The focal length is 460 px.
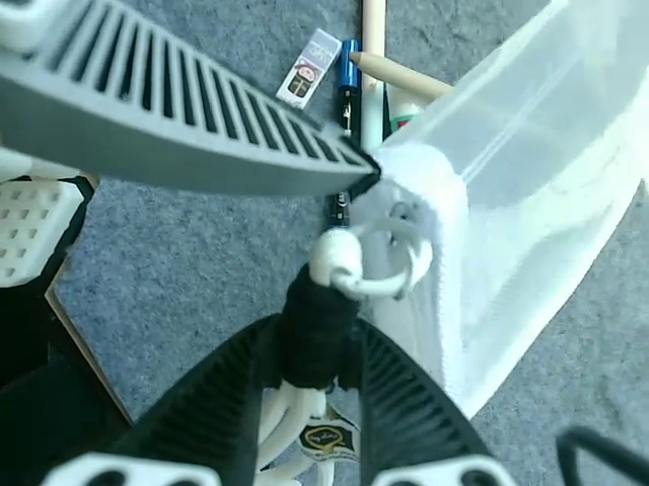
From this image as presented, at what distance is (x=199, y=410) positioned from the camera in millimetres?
90

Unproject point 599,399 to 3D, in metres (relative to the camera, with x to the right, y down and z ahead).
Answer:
(0.155, 0.092, 0.270)

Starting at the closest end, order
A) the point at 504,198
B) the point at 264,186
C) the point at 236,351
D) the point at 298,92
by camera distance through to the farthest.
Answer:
the point at 264,186 < the point at 236,351 < the point at 298,92 < the point at 504,198

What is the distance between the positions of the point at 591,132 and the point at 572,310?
0.103 meters

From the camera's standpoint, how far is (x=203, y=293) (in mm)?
247

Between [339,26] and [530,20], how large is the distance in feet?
0.360

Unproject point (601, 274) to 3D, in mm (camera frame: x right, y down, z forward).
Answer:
(156, 18, 269)

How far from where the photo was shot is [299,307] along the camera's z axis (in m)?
0.113

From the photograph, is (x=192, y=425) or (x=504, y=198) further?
(x=504, y=198)

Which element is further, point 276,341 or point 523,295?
point 523,295

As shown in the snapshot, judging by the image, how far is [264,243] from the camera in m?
0.250

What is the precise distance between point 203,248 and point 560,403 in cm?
22.3

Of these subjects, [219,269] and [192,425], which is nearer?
[192,425]

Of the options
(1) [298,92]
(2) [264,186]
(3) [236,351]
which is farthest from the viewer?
(1) [298,92]

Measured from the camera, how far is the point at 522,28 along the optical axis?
260mm

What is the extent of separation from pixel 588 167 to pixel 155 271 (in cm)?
25.0

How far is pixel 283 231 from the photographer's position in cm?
25.1

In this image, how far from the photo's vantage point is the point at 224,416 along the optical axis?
9.0 cm

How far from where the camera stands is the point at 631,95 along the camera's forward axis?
26.4 centimetres

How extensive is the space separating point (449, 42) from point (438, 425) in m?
0.230

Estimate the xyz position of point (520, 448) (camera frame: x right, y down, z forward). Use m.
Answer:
(0.107, 0.118, 0.266)

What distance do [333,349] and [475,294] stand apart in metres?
0.158

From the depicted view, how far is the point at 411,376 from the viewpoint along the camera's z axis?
4.05 inches
